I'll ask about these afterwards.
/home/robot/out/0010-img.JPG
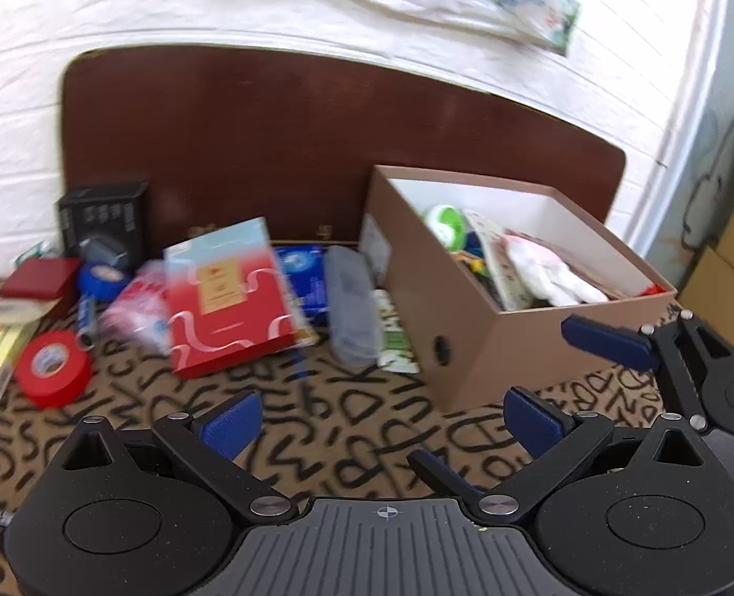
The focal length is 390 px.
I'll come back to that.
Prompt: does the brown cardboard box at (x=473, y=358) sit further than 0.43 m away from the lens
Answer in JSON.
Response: {"result": false}

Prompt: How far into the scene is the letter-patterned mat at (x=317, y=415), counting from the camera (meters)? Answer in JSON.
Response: {"result_m": 0.297}

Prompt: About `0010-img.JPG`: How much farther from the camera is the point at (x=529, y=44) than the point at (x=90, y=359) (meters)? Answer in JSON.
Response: {"result_m": 0.166}

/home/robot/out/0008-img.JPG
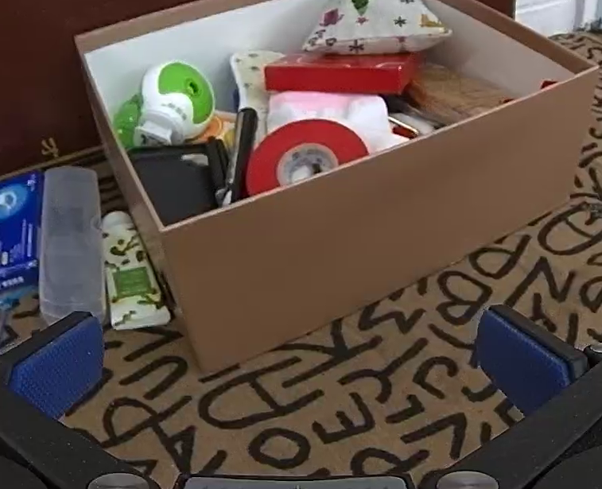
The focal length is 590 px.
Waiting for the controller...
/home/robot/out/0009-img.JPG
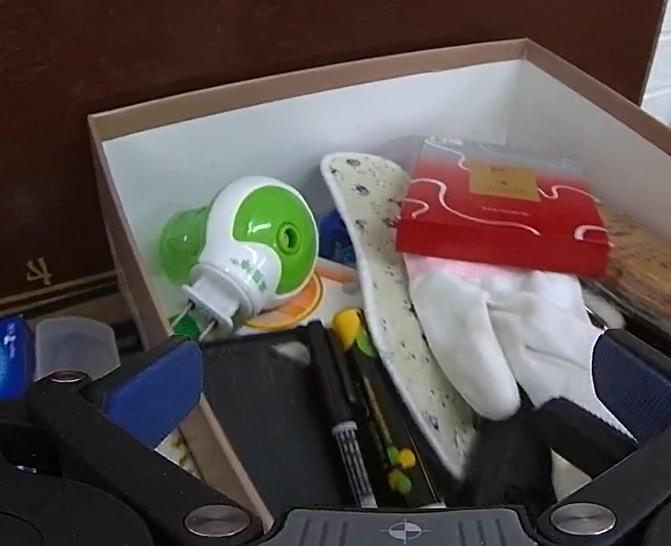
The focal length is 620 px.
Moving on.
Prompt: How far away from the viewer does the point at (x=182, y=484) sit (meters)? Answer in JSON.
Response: {"result_m": 0.074}

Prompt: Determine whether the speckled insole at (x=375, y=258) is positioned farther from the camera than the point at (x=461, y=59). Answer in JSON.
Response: {"result": false}

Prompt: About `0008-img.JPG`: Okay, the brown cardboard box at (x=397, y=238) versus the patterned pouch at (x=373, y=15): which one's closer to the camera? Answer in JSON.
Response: {"result": "brown cardboard box"}

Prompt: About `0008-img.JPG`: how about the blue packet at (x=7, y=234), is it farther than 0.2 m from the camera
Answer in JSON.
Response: {"result": true}

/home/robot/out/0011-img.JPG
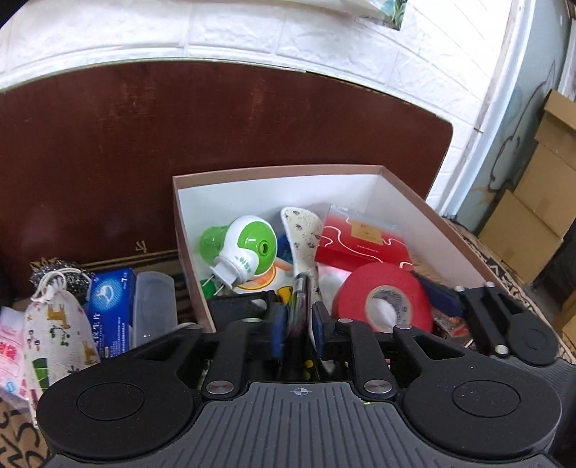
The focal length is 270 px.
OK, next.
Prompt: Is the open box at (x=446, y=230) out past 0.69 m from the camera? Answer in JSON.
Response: {"result": false}

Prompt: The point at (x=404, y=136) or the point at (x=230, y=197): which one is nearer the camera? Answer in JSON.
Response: {"result": "point at (x=230, y=197)"}

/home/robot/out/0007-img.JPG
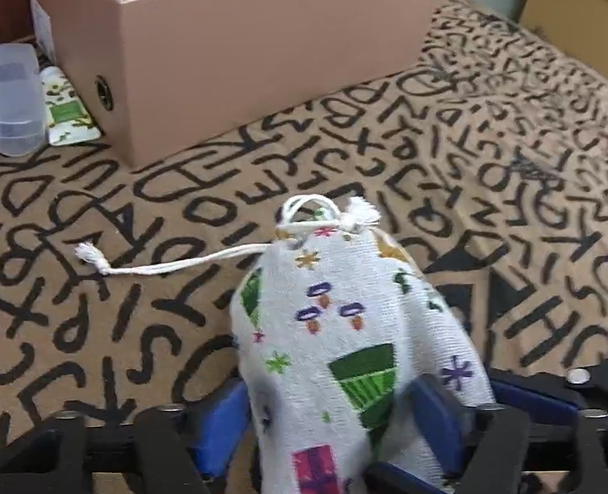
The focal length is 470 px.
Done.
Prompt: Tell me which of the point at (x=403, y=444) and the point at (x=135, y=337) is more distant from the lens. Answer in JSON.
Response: {"result": "point at (x=135, y=337)"}

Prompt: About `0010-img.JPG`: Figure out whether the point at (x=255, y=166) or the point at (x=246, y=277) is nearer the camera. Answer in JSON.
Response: {"result": "point at (x=246, y=277)"}

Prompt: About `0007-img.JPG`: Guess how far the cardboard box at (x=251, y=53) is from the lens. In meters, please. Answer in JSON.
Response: {"result_m": 0.299}

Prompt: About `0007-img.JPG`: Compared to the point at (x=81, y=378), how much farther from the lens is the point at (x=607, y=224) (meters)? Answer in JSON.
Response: {"result_m": 0.125}

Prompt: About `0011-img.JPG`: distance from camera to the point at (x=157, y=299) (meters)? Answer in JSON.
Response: {"result_m": 0.243}

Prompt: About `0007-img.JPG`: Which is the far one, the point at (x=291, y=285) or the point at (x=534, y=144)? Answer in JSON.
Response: {"result": "point at (x=534, y=144)"}

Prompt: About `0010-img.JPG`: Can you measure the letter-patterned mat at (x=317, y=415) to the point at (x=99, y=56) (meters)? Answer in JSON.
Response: {"result_m": 0.417}

